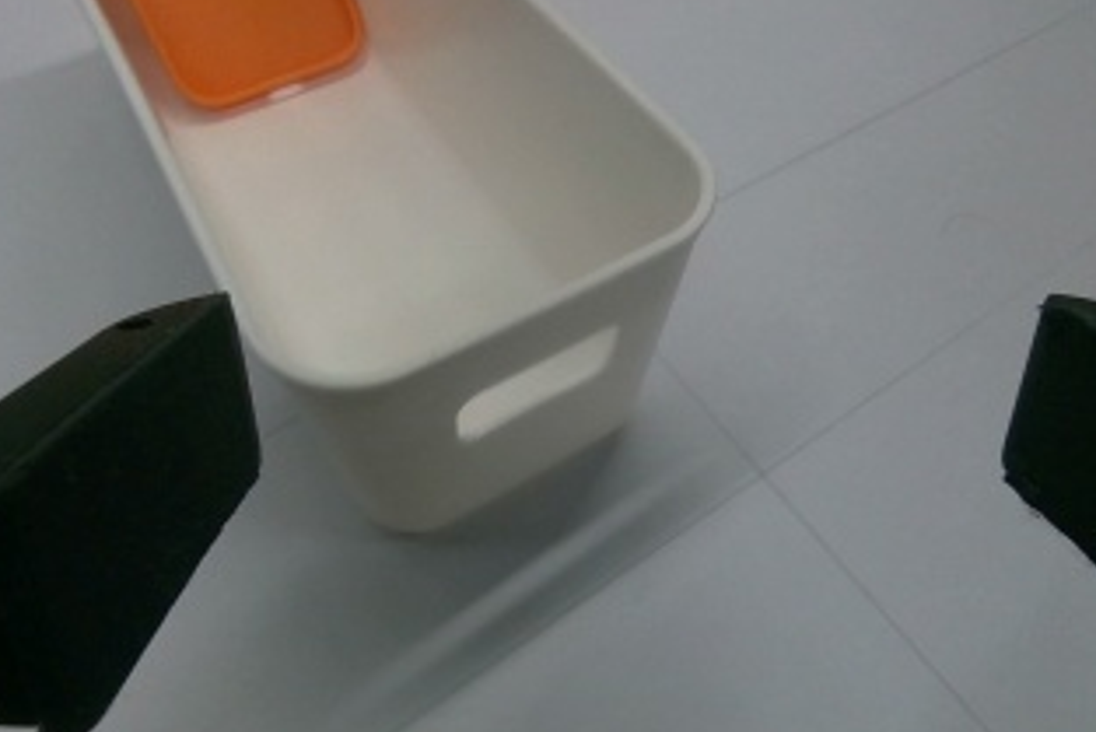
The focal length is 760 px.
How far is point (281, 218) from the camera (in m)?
0.265
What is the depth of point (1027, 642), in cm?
20.5
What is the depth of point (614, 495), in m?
0.221
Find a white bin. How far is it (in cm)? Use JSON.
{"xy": [449, 204], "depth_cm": 27.3}
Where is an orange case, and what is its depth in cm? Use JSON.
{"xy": [253, 26], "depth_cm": 28.7}
